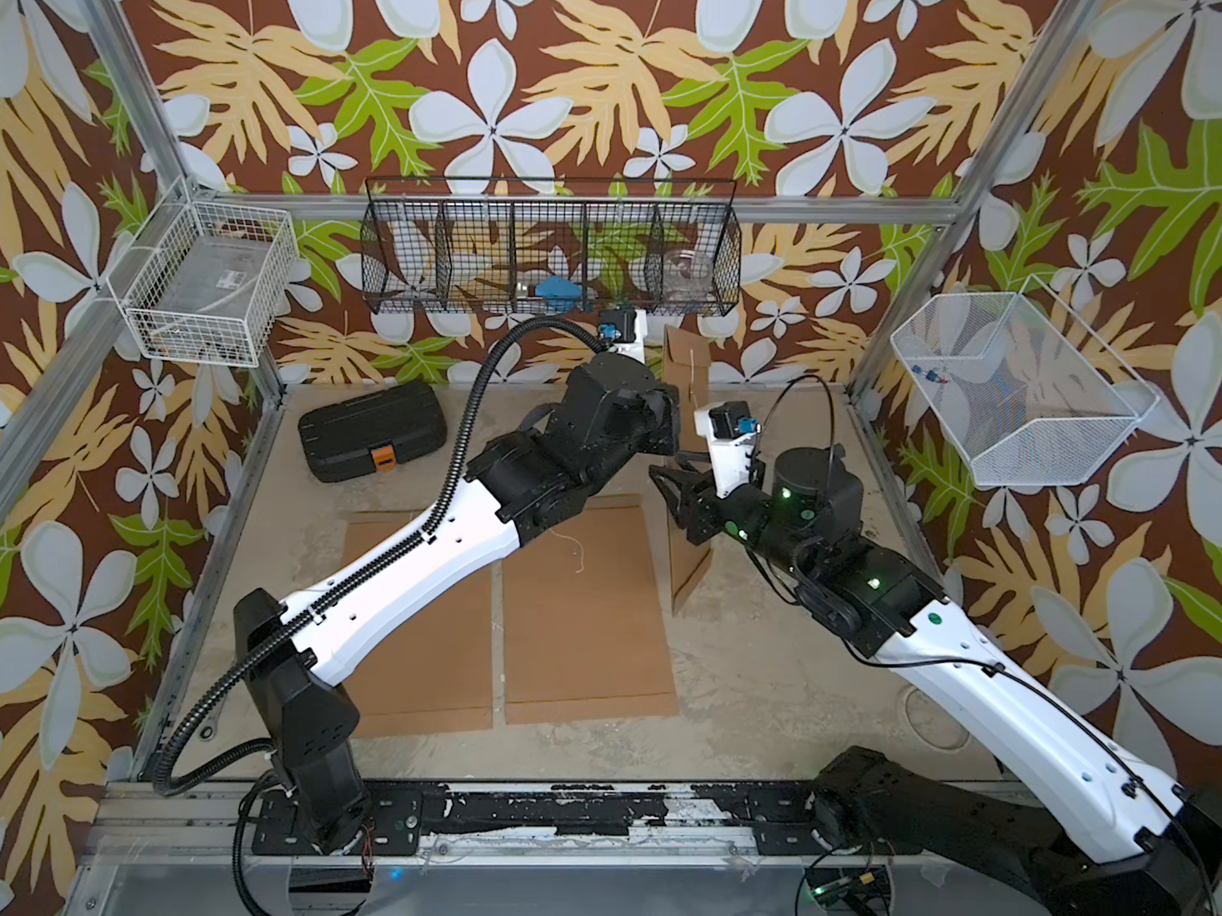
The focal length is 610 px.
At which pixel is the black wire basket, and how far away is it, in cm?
(528, 248), 98.9 cm
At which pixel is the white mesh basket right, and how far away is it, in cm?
(1009, 373), 86.8 cm
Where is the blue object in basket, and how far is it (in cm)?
(560, 295), 95.3 cm
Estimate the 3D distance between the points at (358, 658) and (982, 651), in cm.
47.4
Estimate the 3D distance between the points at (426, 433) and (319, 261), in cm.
34.5
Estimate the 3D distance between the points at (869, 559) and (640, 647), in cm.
43.1
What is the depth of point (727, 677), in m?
0.876
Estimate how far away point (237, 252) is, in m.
0.958
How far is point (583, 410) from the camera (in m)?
0.486
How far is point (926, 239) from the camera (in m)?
1.014
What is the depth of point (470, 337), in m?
1.185
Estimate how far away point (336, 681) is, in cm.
44.8
